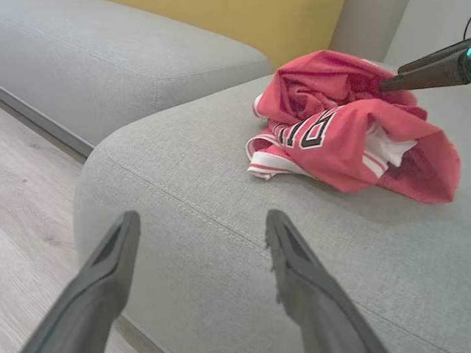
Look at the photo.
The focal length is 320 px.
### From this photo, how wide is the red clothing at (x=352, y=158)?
Close to 20.1 cm.

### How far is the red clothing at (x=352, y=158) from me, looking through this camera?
29.6 cm, roughly.

